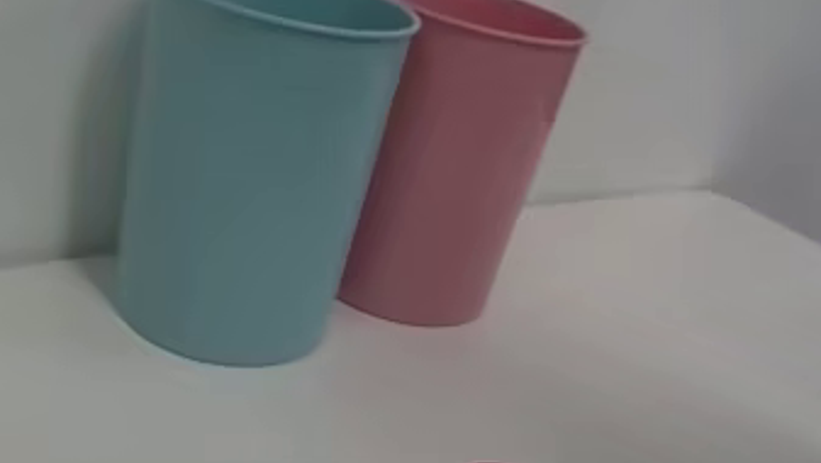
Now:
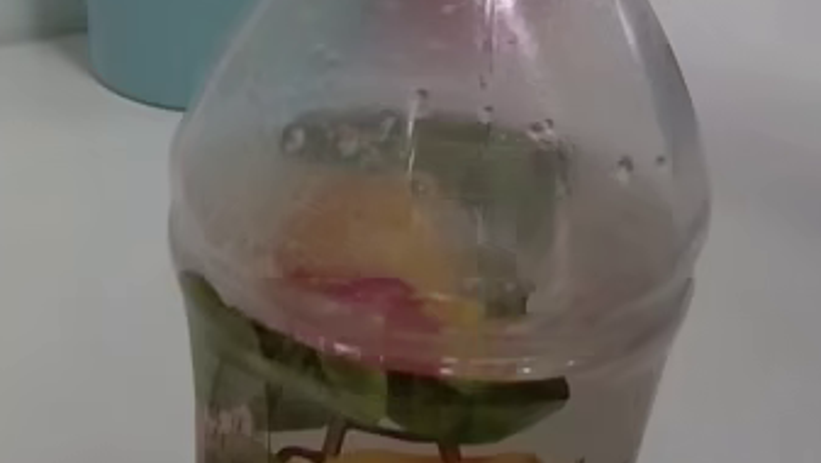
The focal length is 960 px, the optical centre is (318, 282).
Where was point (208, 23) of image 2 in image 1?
[224, 299]
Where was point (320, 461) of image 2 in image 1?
out of view
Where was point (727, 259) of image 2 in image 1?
out of view
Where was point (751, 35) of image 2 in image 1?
[649, 324]
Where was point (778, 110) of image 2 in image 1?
[660, 411]
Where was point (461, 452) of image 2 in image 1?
out of view
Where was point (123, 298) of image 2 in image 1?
out of view
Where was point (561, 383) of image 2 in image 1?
out of view
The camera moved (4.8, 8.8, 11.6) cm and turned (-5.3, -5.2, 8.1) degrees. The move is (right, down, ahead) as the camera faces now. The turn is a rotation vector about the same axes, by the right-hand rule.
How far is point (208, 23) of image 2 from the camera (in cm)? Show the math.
In image 1: (224, 299)
Lens distortion: small
With the camera's turn undone = (224, 299) rotated by (5.3, 5.2, -8.1) degrees = (308, 217)
Parallax in y = 217 - 23 = 194 px
Pixels from centre = 217 - 282 = -65 px
Depth = (focal length * move down - pixels from centre * move ahead) / parallax = (960 * 8.8 - (-65) * 11.6) / 194 = (8448 - (-754)) / 194 = 9202 / 194 = 47.4 cm
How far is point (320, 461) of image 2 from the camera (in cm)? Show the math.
In image 1: out of view, so can't triangulate
Depth by eye: about 11.4 cm
